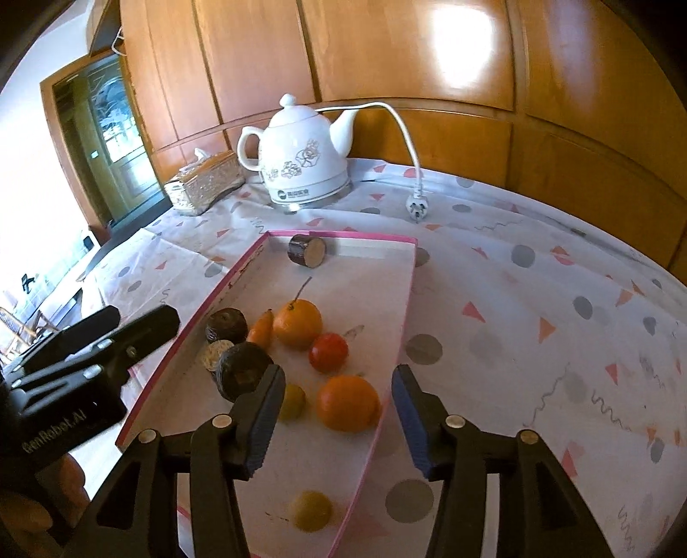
depth from camera for the spot at pixel (329, 294)
1. 12.8 cm 2. 26.4 cm 3. 18.4 cm 4. 8.9 cm
=> 2. 26.4 cm
Tell me the distance from the viewpoint to the spot at pixel (514, 226).
1. 47.4 cm 2. 30.8 cm
=> 2. 30.8 cm
Give me the range from the camera to the spot at pixel (432, 203).
1. 26.0 cm 2. 54.5 cm 3. 37.7 cm
=> 3. 37.7 cm
If I drew a straight line from the spot at pixel (329, 294) to the spot at pixel (530, 182), how long would it be?
1. 7.9 cm 2. 37.9 cm 3. 17.3 cm
=> 2. 37.9 cm
Say whether the spot at pixel (530, 182) is located less than 73 cm from the camera that shot this.
1. No 2. Yes
=> 2. Yes
Quick one: depth of the spot at pixel (284, 404)?
1. 16.8 cm 2. 7.4 cm 3. 11.1 cm
=> 1. 16.8 cm
Depth to the spot at pixel (303, 190), please.
1. 315.8 cm 2. 79.2 cm 3. 39.7 cm 4. 158.2 cm
=> 3. 39.7 cm
